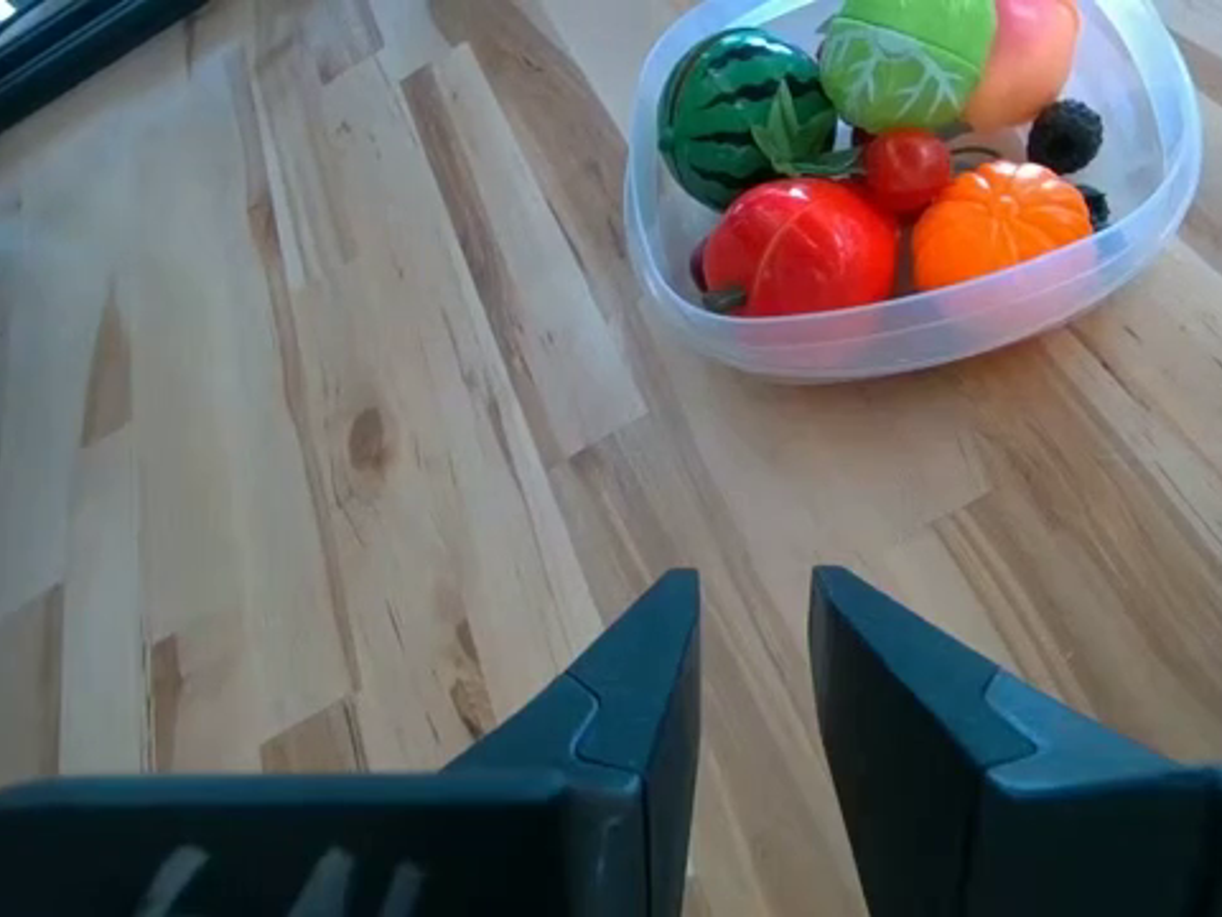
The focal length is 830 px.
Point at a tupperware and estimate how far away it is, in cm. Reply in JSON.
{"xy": [927, 329], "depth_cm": 25.0}
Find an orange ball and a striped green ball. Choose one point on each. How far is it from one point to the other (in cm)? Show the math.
Orange ball: at (1006, 215), depth ≈ 25.5 cm
Striped green ball: at (734, 67), depth ≈ 28.2 cm
Gap in the image plane ≈ 10.2 cm
Depth gap = 28.2 - 25.5 = 2.7 cm
Distance = √(gap in the image plane² + depth gap²) = √(10.2² + 2.7²) = 10.6 cm
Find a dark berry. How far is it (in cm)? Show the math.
Position in the image: (1067, 128)
Edges: (1032, 125), (1097, 147)
Apparent size = √((1097 - 1032)² + (147 - 125)²) = 69 px
Actual size ≈ 2.3 cm
Depth = focal length · actual size / apparent size = 830 · 2.3 / 69 = 27.7 cm
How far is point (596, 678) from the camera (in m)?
0.07
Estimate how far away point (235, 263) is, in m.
0.44
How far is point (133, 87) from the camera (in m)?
0.58
